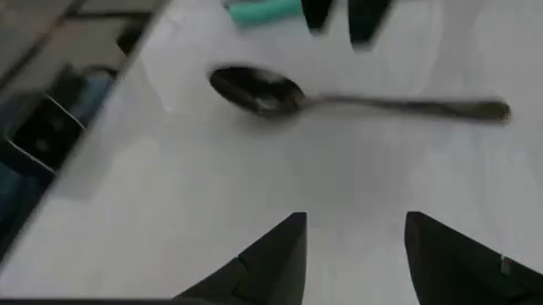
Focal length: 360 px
[INFO] gripper aim correction toward the black-handled spoon seen at (x=253, y=88): Left 5.5 centimetres, up 1.9 centimetres
[INFO] lens-to-black-handled spoon seen at (x=253, y=88) distance: 24.0 centimetres
